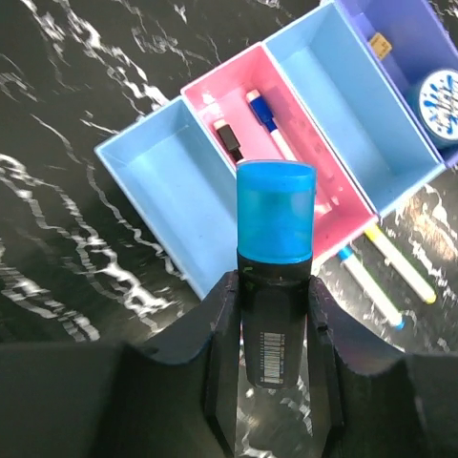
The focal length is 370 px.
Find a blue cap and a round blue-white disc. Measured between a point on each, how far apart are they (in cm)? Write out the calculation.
Blue cap: pixel (276, 190), depth ~ 11.5 cm
Round blue-white disc: pixel (447, 100), depth ~ 31.8 cm
Gap across the image ~ 17.7 cm
Depth gap = 31.8 - 11.5 = 20.3 cm
Total distance = sqrt(gap across the image**2 + depth gap**2) = sqrt(17.7**2 + 20.3**2) = 26.9 cm
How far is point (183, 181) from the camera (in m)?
0.34
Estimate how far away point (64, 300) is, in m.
0.32
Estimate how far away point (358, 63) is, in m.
0.32
